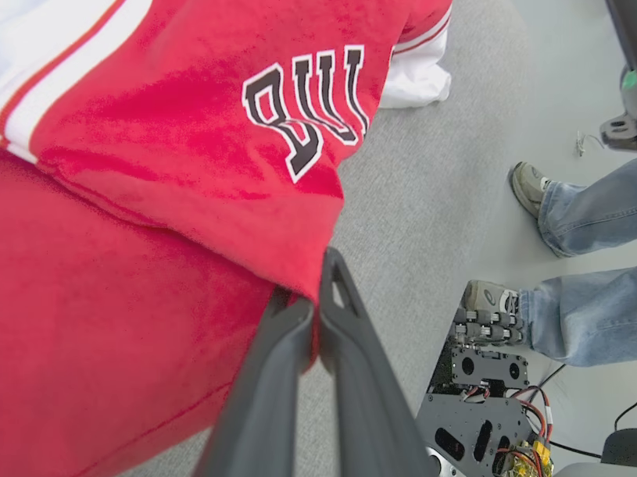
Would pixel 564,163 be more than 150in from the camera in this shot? No
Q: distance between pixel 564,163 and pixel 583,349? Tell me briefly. Straight-line distance, pixel 564,163 to pixel 583,349: 33.7in.
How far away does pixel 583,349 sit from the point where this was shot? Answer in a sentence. In camera coordinates, pixel 583,349 has a depth of 46.4in.
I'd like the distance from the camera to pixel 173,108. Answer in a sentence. The distance between the lens and pixel 173,108 is 6.4in.
